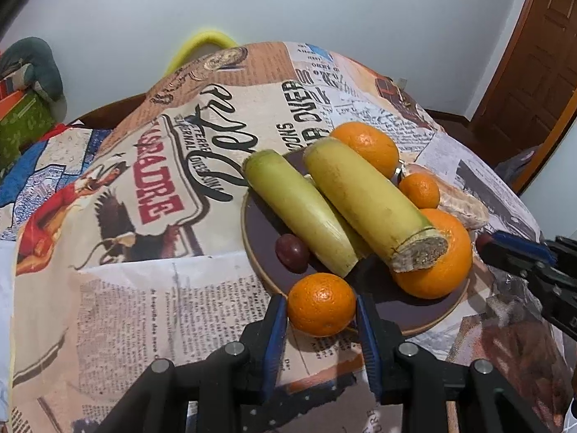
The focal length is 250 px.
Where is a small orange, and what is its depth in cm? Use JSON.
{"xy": [321, 304], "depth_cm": 11.2}
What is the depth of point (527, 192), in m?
1.028
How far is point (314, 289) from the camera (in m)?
0.116
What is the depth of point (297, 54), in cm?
44.8
